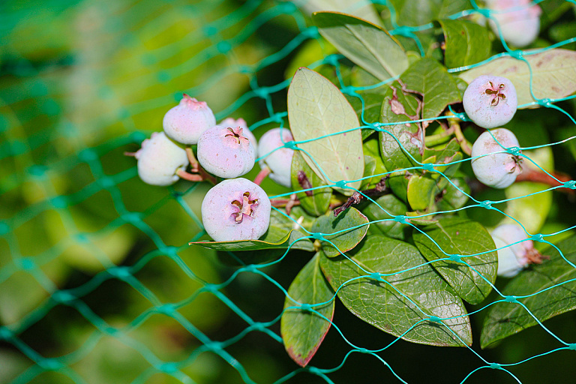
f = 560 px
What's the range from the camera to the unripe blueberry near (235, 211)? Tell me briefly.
From where the picture was taken, the unripe blueberry near (235, 211) is about 4.0 inches away.
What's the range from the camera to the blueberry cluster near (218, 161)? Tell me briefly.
From where the picture was taken, the blueberry cluster near (218, 161) is about 4.1 inches away.
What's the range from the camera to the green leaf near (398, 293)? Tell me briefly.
From where the picture was taken, the green leaf near (398, 293) is about 4.2 inches away.
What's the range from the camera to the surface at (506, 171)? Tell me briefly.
From where the picture was taken, the surface at (506, 171) is about 4.2 inches away.
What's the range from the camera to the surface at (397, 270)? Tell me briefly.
From where the picture was taken, the surface at (397, 270) is about 4.3 inches away.
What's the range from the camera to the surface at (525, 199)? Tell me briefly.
From where the picture was taken, the surface at (525, 199) is about 5.1 inches away.
